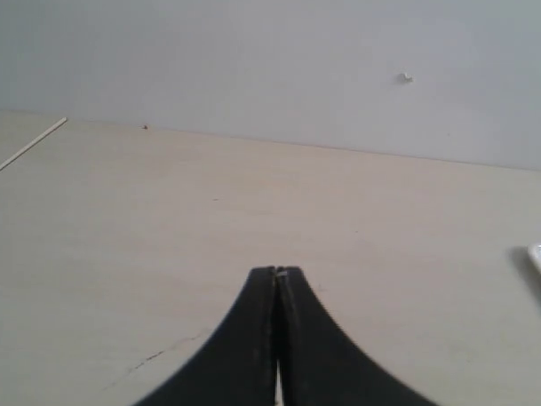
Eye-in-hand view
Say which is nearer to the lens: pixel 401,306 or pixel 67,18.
pixel 401,306
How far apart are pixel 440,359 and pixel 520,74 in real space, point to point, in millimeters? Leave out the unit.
448
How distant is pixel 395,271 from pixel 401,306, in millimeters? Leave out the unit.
50
